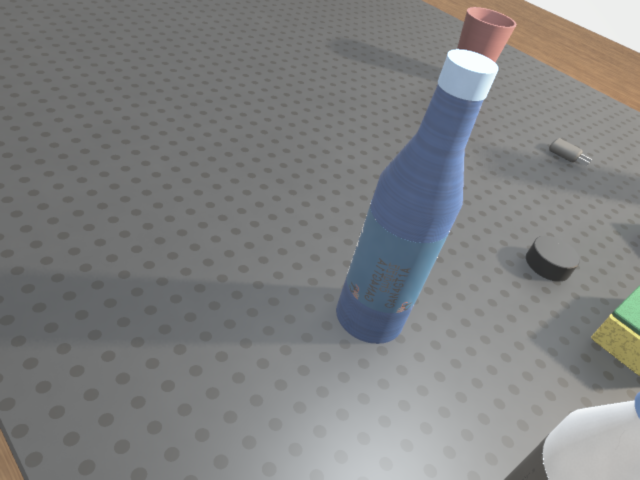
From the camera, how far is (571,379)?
1.451 ft

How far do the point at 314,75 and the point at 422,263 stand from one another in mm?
499

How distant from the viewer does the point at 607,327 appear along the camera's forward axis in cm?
46.5

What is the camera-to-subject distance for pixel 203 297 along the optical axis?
0.43 meters

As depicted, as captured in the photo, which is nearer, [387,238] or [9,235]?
[387,238]

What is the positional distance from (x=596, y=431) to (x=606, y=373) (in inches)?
9.88

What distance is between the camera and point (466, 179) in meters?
0.65

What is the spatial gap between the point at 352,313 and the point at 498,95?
1.986ft

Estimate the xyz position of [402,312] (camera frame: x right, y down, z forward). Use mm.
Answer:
(65, 57, 408)

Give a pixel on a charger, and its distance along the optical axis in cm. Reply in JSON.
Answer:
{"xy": [569, 152], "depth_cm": 73.1}

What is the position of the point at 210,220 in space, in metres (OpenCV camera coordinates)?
(-0.105, -0.019, 0.500)

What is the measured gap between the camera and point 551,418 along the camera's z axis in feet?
1.34

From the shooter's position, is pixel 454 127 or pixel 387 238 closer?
pixel 454 127

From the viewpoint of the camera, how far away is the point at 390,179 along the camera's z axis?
0.34 metres

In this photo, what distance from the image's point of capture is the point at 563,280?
536mm

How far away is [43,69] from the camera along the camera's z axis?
644 millimetres

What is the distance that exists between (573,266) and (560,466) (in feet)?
1.05

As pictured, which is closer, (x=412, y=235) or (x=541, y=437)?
(x=412, y=235)
